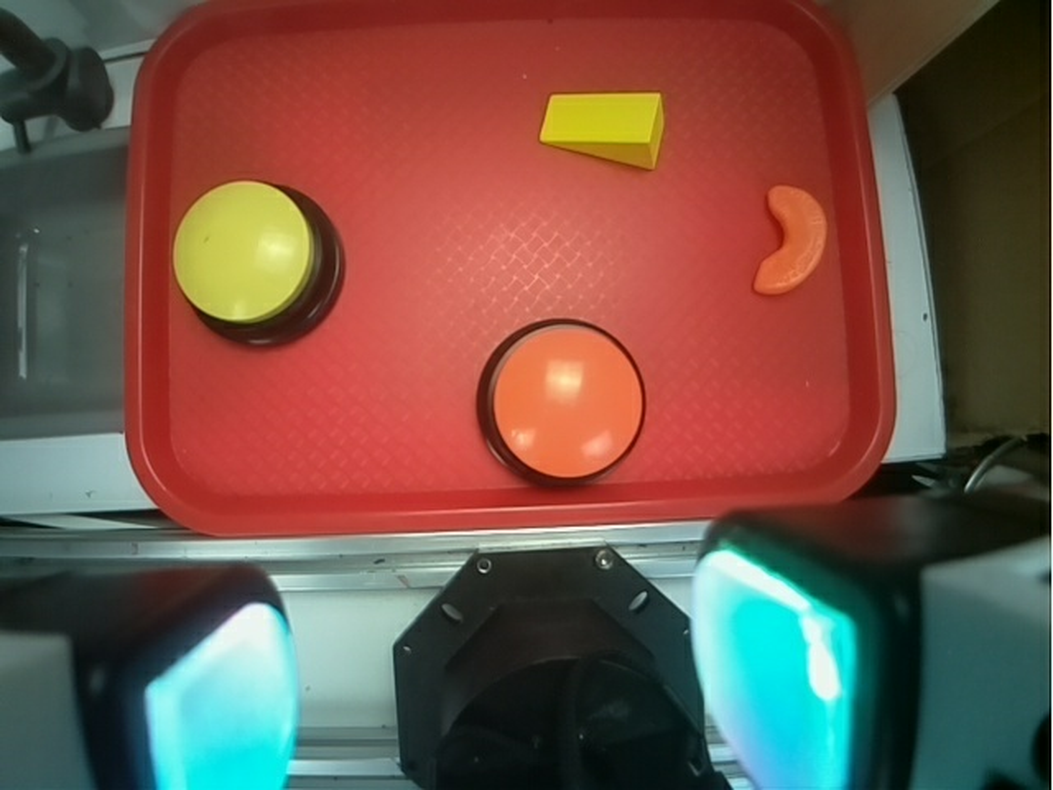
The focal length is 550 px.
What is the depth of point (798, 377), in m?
0.291
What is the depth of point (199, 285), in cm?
25.5
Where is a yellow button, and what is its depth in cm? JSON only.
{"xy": [247, 254], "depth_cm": 25.5}
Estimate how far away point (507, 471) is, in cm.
28.5
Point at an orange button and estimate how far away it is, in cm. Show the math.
Location: (563, 400)
Opposite edges: (479, 402), (644, 402)
Size in pixels = 644 − 479 = 165 px
Actual size ≈ 7.9 cm
Depth = focal length × actual size / size in pixels = 550 × 7.9 / 165 = 26.3 cm
